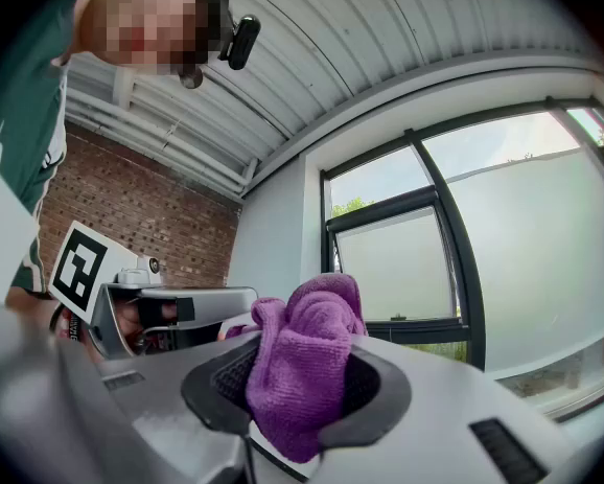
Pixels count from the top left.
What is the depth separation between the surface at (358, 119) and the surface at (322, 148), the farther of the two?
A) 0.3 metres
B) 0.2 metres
B)
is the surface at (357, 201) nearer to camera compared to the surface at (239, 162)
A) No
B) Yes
B)
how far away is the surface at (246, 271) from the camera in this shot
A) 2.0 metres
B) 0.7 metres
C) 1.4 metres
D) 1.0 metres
C)
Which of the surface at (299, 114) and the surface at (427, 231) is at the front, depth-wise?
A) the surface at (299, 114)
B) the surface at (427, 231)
B)
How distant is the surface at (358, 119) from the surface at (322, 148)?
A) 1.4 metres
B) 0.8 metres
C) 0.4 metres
C)
